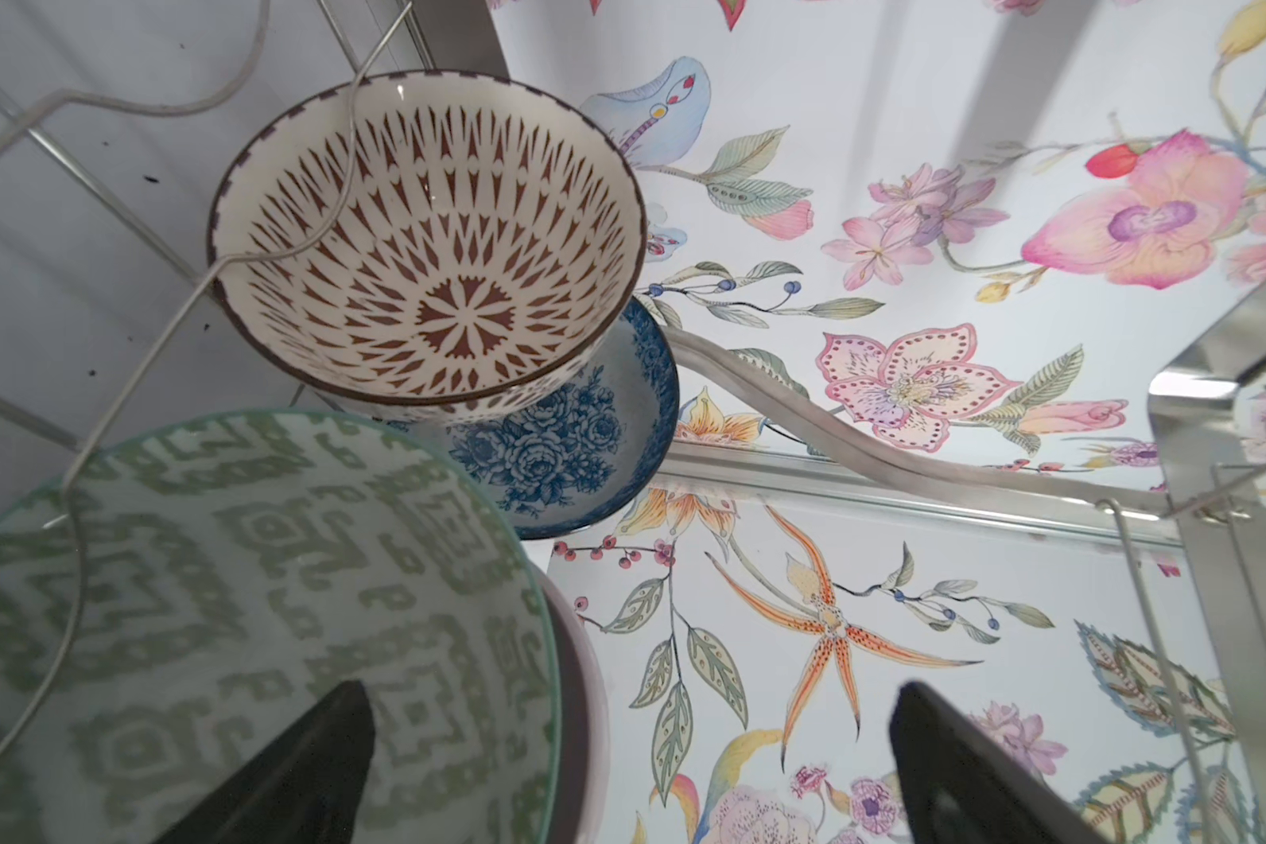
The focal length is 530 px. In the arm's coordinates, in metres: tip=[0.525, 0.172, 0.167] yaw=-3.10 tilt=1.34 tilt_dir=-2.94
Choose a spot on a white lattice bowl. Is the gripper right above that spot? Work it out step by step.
White lattice bowl: at (460, 293)
Where the gripper would land: (122, 611)
Gap right in the image ≈ 0.102 m
Gap up in the image ≈ 0.055 m
Image right, in the arm's axes = (cos(yaw), sin(yaw)) = (cos(-3.10), sin(-3.10)) = (-0.999, -0.042)
Image up, in the arm's axes = (-sin(yaw), cos(yaw)) = (0.042, -0.999)
Move = gap right · image right + gap up · image up = 0.102 · (-0.999, -0.042) + 0.055 · (0.042, -0.999) = (-0.100, -0.059) m
Target = tip + move = (0.525, 0.172) + (-0.100, -0.059) = (0.425, 0.113) m
Length of the move = √((-0.100)² + (-0.059)²) = 0.116 m
Lined up (within 0.02 m)? 0.116 ≥ 0.02, so no
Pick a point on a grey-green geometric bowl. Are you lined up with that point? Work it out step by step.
Grey-green geometric bowl: at (300, 555)
Where the gripper would land: (122, 611)
Gap right in the image ≈ 0.026 m
Gap up in the image ≈ 0.001 m
Image right, in the arm's axes = (cos(yaw), sin(yaw)) = (cos(-3.10), sin(-3.10)) = (-0.999, -0.042)
Image up, in the arm's axes = (-sin(yaw), cos(yaw)) = (0.042, -0.999)
Move = gap right · image right + gap up · image up = 0.026 · (-0.999, -0.042) + 0.001 · (0.042, -0.999) = (-0.026, -0.002) m
Target = tip + move = (0.525, 0.172) + (-0.026, -0.002) = (0.499, 0.170) m
Length of the move = √((-0.026)² + (-0.002)²) = 0.026 m
Lined up (within 0.02 m)? 0.026 ≥ 0.02, so no
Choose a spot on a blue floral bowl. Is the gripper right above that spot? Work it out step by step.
Blue floral bowl: at (565, 459)
Where the gripper would land: (122, 611)
Gap right in the image ≈ 0.142 m
Gap up in the image ≈ -0.019 m, ignoring height (the point only appears above the landing spot because of the viewpoint)
Image right, in the arm's axes = (cos(yaw), sin(yaw)) = (cos(-3.10), sin(-3.10)) = (-0.999, -0.042)
Image up, in the arm's axes = (-sin(yaw), cos(yaw)) = (0.042, -0.999)
Move = gap right · image right + gap up · image up = 0.142 · (-0.999, -0.042) + (-0.019) · (0.042, -0.999) = (-0.143, 0.013) m
Target = tip + move = (0.525, 0.172) + (-0.143, 0.013) = (0.382, 0.185) m
Length of the move = √((-0.143)² + 0.013²) = 0.144 m
Lined up (within 0.02 m)? 0.144 ≥ 0.02, so no
